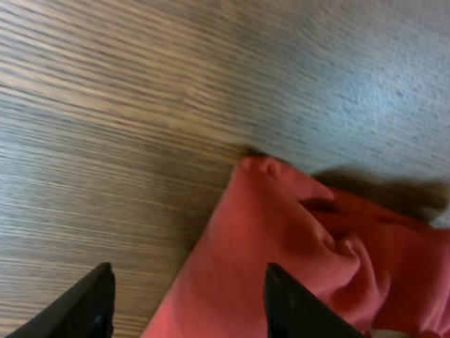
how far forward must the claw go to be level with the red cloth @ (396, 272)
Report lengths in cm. 4.0 centimeters
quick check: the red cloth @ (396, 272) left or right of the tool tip right
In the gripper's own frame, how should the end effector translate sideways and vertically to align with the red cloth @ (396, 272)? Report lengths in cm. right 10.1 centimeters, then down 3.8 centimeters
